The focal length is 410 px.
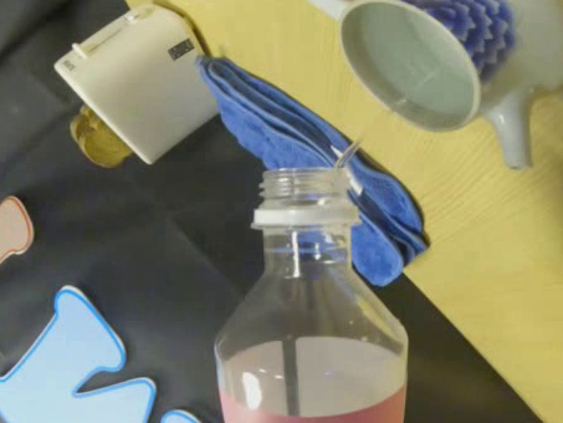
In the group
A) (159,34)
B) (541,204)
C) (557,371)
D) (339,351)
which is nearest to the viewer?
(339,351)

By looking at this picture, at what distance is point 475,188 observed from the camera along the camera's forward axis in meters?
0.26

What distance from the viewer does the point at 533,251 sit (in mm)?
249

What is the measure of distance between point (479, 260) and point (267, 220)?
28.9 centimetres

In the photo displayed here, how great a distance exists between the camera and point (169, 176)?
55.4cm

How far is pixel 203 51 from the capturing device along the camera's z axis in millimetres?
451

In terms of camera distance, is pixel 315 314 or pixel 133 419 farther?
pixel 133 419

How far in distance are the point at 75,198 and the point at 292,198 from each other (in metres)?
0.55

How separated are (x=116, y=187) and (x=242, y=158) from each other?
192 mm

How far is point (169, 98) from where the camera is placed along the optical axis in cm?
47.6

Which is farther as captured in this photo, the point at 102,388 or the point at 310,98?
the point at 102,388

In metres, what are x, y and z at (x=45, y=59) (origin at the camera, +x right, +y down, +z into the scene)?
(-0.483, -0.380, 0.663)

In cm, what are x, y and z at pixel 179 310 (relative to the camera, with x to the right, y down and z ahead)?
(-13.5, 14.2, 49.0)

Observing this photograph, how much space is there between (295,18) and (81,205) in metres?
0.44

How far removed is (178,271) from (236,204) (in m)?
0.13

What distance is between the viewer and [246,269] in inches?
19.82

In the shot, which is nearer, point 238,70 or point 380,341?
point 380,341

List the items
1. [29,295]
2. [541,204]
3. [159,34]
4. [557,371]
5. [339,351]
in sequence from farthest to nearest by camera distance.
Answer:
[29,295], [159,34], [557,371], [541,204], [339,351]

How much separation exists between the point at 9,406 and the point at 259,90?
2.086 feet

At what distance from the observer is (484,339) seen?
1.386 ft

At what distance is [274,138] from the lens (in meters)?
0.42

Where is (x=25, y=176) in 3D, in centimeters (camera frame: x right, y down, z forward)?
(-43.4, -8.8, 57.8)

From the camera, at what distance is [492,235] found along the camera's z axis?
11.12 inches
